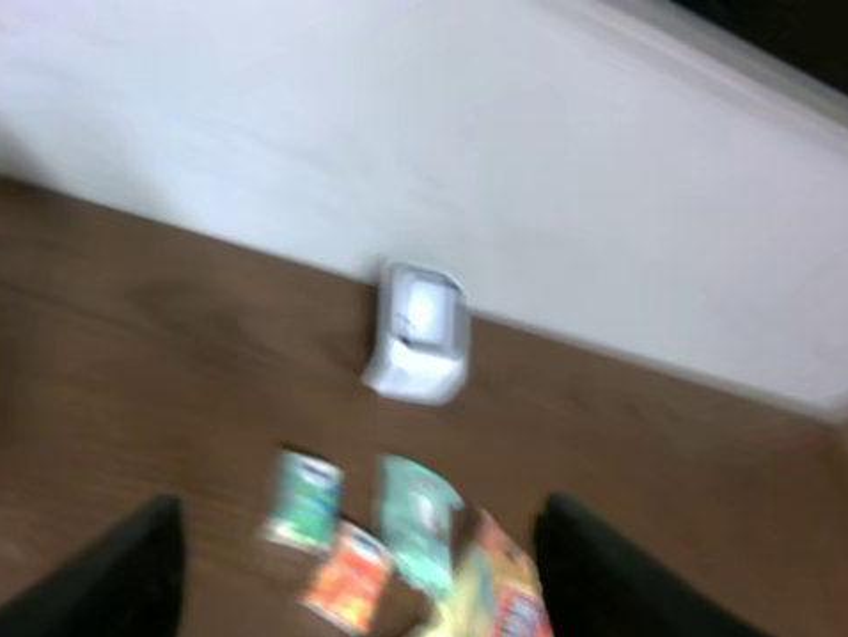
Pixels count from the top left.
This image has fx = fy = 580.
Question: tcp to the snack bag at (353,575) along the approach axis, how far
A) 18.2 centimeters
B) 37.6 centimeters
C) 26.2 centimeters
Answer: C)

